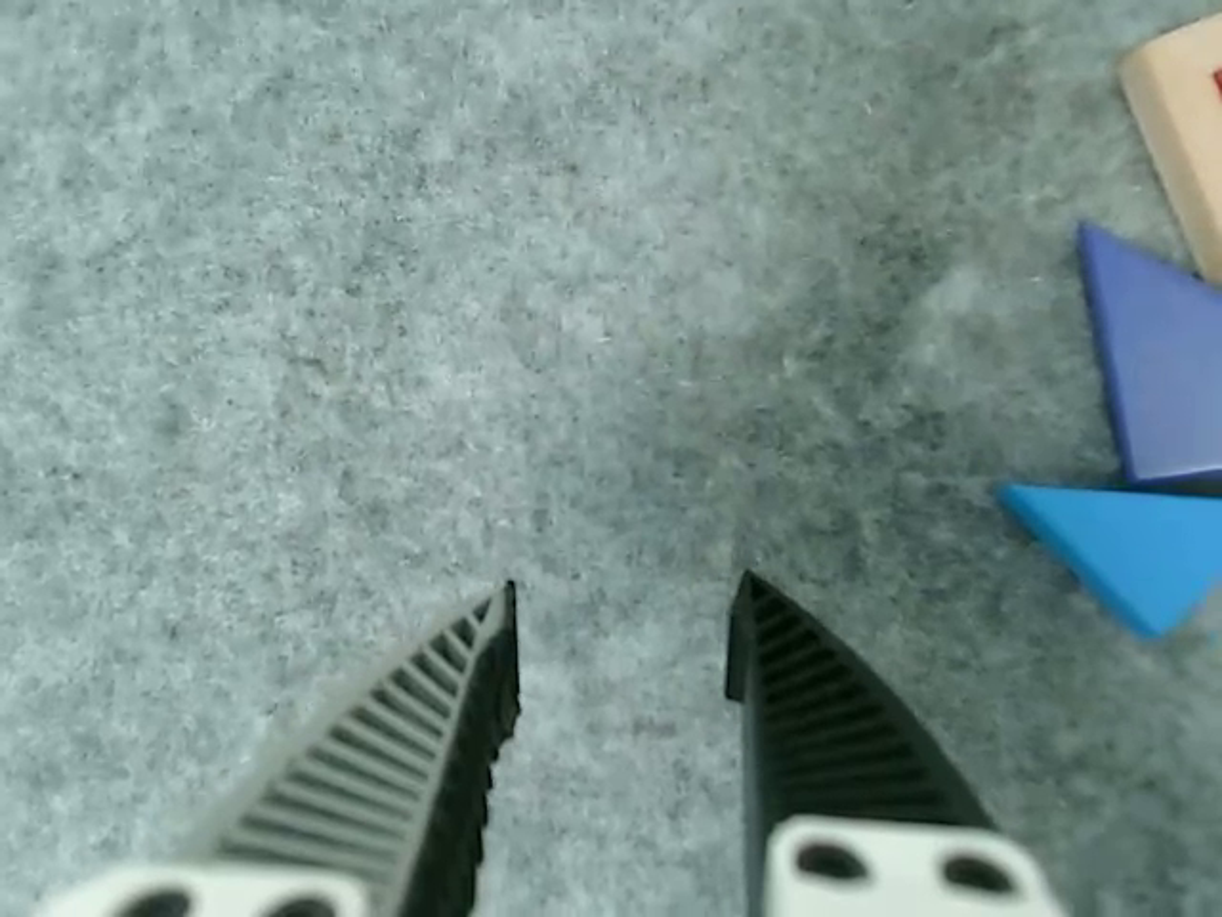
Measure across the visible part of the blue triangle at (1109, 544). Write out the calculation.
True size: about 1.7 cm
Edge pixels: (1106, 605), (1113, 489)
Size in the image = sqrt((1113 - 1106)^2 + (605 - 489)^2) = 116 px
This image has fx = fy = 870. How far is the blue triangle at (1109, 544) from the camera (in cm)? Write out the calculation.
Depth = focal length * true size / size in the image = 870 * 1.7 / 116 = 12.8 cm
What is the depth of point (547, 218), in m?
0.153
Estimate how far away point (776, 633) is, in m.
0.108
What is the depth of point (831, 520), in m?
0.146
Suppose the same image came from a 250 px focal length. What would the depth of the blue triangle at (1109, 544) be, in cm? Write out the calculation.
Depth = focal length * true size / size in the image = 250 * 1.7 / 116 = 3.7 cm
